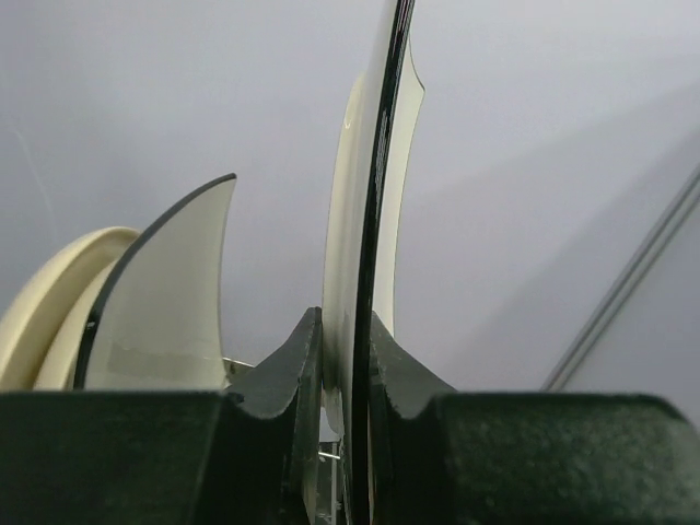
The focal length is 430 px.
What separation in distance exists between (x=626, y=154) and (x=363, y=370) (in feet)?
2.603

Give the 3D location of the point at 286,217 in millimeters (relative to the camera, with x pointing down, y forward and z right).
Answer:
(-65, 564, -87)

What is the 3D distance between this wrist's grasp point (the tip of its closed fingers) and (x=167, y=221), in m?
0.130

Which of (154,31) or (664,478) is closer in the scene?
(664,478)

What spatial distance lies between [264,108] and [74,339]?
0.368 m

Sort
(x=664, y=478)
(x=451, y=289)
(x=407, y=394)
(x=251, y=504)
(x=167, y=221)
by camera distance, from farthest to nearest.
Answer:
(x=451, y=289)
(x=167, y=221)
(x=407, y=394)
(x=251, y=504)
(x=664, y=478)

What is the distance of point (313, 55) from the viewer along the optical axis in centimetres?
47.8

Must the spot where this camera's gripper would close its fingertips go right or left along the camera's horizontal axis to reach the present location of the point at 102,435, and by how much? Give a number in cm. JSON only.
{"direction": "left", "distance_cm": 1.7}

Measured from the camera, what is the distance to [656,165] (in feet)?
2.472

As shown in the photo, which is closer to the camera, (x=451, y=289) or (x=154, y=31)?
(x=154, y=31)

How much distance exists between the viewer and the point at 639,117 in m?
0.685

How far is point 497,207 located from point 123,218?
0.532 meters

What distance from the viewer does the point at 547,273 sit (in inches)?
31.49

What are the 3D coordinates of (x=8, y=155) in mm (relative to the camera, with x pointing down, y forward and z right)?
(-112, 427, -348)

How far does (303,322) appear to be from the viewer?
128mm

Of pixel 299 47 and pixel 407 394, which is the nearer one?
pixel 407 394

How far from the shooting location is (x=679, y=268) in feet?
2.635

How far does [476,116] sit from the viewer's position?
58.5 centimetres

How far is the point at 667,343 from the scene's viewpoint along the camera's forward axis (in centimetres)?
80.0

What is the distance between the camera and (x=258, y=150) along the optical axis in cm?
51.0

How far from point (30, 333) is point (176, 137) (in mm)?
337

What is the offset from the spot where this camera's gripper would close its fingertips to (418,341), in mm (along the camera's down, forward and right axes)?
(118, 628, 123)

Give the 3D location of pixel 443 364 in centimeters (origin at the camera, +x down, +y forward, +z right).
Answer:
(19.3, 83.6, 18.0)

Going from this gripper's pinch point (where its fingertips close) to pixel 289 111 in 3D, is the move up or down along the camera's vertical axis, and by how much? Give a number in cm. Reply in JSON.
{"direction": "up", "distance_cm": 20.2}

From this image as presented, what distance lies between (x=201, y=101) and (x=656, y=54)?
0.661m

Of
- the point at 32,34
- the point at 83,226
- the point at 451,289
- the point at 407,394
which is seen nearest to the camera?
the point at 407,394

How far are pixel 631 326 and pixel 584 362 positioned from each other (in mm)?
129
